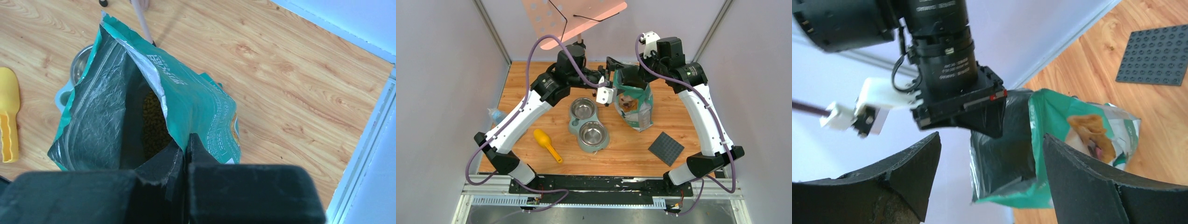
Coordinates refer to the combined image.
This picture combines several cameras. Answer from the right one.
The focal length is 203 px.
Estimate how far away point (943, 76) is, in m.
0.190
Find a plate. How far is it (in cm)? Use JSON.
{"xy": [1158, 56], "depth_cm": 44.0}
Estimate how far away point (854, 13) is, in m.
0.140
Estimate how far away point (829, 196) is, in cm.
4.7
